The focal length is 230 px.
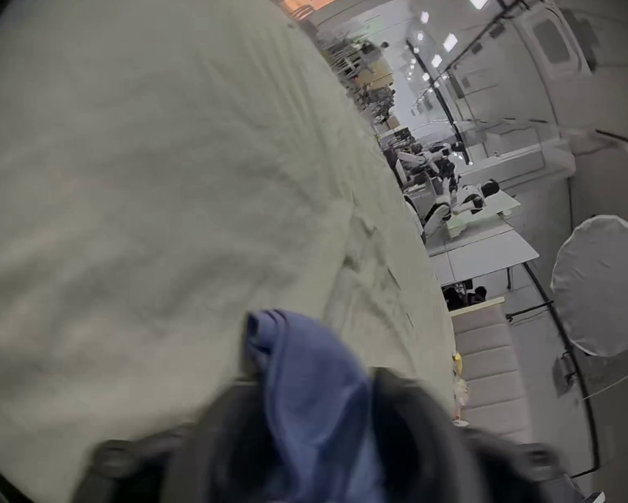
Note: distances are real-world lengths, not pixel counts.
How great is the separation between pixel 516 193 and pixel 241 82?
23.213ft

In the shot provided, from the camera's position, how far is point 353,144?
438 millimetres

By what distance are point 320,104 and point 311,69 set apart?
11.6 centimetres

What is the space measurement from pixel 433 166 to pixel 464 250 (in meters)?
1.439

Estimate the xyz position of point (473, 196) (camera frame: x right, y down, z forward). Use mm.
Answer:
(2007, -729, 2466)

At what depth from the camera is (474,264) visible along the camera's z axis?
2743 mm

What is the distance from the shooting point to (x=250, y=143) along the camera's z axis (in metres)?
0.160

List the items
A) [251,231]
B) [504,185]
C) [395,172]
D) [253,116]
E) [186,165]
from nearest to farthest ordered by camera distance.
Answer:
1. [186,165]
2. [251,231]
3. [253,116]
4. [395,172]
5. [504,185]

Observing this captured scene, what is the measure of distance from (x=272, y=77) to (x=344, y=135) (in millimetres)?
204

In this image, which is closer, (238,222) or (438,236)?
(238,222)

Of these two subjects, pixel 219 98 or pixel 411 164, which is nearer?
pixel 219 98

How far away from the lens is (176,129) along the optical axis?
0.107m

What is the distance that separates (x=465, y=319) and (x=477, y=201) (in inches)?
77.62

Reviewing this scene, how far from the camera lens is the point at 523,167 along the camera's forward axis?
13.567 ft

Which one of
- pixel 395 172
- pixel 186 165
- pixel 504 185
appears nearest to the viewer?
pixel 186 165

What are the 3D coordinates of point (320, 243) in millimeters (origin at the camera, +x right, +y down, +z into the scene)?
(5, -6, 196)

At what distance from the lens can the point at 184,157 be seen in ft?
0.359

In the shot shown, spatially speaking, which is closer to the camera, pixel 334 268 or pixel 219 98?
pixel 219 98

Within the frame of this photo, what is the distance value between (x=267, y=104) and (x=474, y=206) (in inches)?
119.93

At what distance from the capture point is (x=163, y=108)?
0.331 feet

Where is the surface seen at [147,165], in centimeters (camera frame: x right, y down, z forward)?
(-7.9, -4.2, 8.9)

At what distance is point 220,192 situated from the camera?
0.399 feet

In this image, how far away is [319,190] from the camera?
231mm
